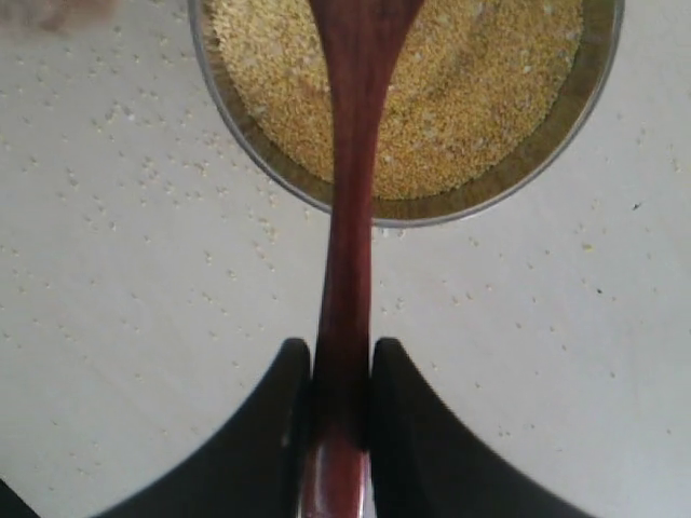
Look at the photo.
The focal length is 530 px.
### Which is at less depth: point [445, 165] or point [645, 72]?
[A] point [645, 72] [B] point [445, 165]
[B] point [445, 165]

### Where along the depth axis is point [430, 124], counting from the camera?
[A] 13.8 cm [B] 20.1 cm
[B] 20.1 cm

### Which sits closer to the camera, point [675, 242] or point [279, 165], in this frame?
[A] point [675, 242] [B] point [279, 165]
[B] point [279, 165]

